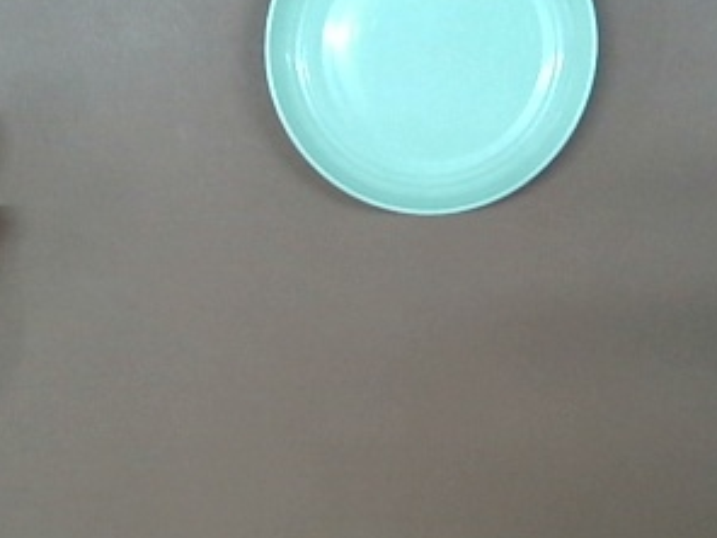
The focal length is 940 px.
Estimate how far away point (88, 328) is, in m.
0.629
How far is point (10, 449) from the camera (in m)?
0.649
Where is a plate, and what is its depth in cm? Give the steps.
Position in the image: (432, 15)
Edge pixels: (267, 46), (597, 46)
Span in pixels = 597 - 267 = 330 px
True span ≈ 19.9 cm
Depth = focal length · true span / span in pixels = 940 · 19.9 / 330 = 56.7 cm
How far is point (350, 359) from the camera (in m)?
0.626
